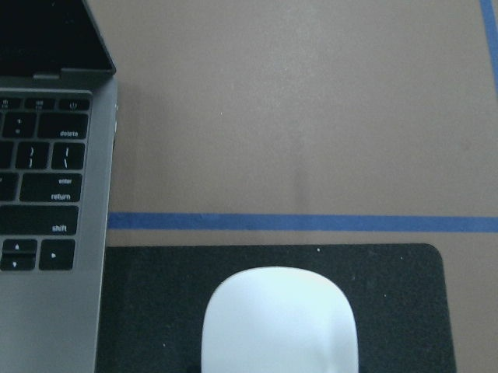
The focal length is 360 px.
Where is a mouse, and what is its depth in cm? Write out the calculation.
Pixel: (280, 322)
Edge pixels: (204, 319), (354, 319)
Size in pixels = 354 - 204 = 150 px
True size ~ 6.8 cm
Distance = focal length * true size / size in pixels = 360 * 6.8 / 150 = 16.3 cm
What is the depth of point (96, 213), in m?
0.197
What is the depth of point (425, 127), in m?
0.238
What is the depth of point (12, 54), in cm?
19.6
